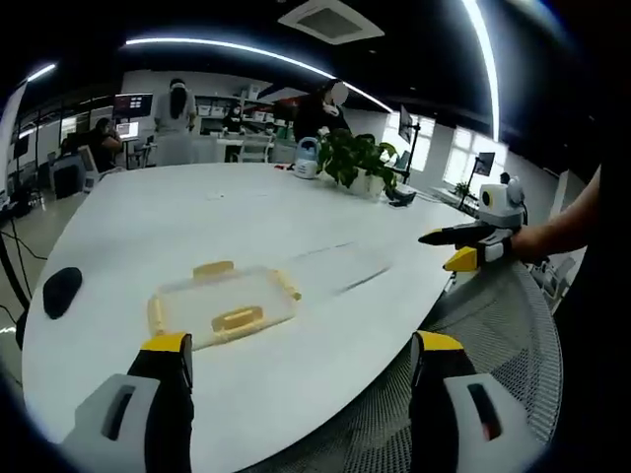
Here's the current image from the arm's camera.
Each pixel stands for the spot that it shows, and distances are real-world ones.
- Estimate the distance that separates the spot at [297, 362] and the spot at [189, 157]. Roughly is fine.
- 2.0 metres
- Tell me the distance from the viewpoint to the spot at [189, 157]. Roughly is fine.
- 1.6 metres
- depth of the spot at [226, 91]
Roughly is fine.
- 4.4 metres
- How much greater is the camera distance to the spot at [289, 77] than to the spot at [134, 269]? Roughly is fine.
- 4.4 metres
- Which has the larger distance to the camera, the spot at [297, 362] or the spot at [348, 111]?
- The spot at [348, 111]
